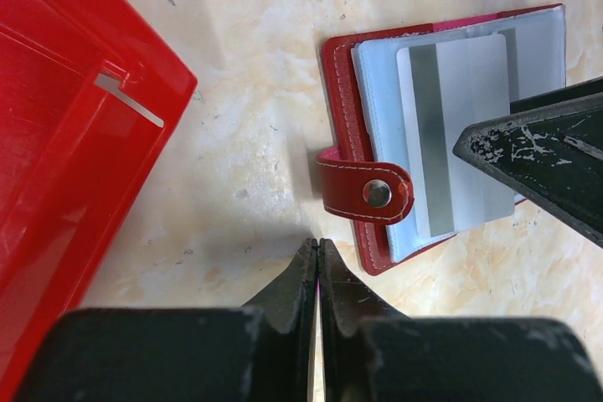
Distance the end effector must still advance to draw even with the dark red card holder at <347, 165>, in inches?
0.5in
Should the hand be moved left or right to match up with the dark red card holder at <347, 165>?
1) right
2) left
1)
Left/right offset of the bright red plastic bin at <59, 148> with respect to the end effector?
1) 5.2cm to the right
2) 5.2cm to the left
2)
